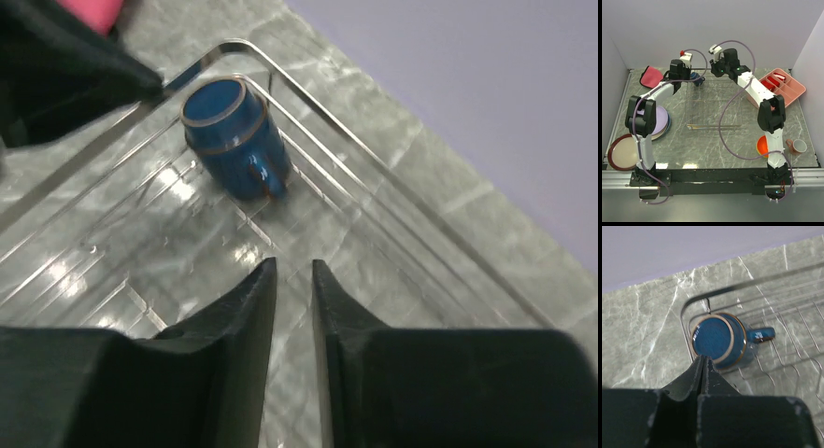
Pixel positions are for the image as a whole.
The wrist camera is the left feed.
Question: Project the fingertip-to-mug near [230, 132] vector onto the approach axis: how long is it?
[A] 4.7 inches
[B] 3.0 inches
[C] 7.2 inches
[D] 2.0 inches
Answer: A

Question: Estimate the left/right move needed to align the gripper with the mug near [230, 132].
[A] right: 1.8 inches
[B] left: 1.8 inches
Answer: B

